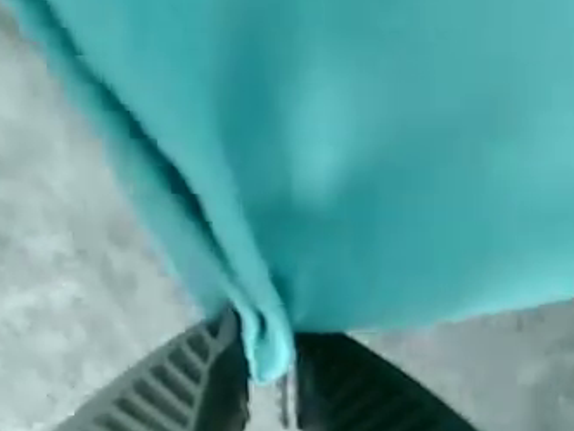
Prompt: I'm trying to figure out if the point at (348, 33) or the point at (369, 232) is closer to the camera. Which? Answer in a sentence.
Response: In this photo, of the point at (348, 33) and the point at (369, 232), the one closer to the camera is the point at (348, 33).

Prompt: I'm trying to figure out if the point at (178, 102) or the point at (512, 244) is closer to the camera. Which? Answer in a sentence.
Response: In this photo, of the point at (178, 102) and the point at (512, 244), the one closer to the camera is the point at (178, 102).

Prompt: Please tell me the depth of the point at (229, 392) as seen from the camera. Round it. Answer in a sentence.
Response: By my estimate, the point at (229, 392) is 11 centimetres from the camera.

